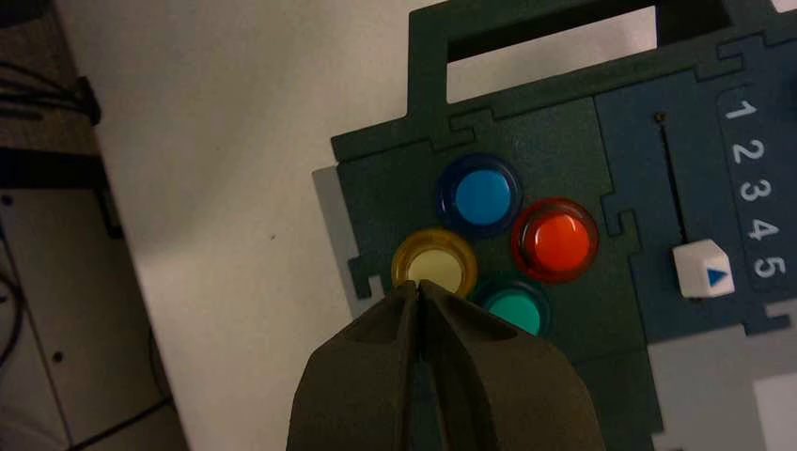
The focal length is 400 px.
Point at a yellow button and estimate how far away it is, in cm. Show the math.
Position in the image: (433, 262)
Edge pixels: (395, 252), (477, 268)
Apparent span = sqrt((477 - 395)^2 + (268 - 252)^2) = 84 px
Physical span: about 3.2 cm
Depth = focal length * physical span / apparent span = 400 * 3.2 / 84 = 15.2 cm
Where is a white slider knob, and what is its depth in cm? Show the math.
Position in the image: (703, 271)
Edge pixels: (697, 240), (709, 297)
Apparent span = sqrt((709 - 697)^2 + (297 - 240)^2) = 58 px
Physical span: about 2.0 cm
Depth = focal length * physical span / apparent span = 400 * 2.0 / 58 = 13.8 cm
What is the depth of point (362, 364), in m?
0.079
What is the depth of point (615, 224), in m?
0.150
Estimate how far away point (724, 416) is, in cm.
15.7
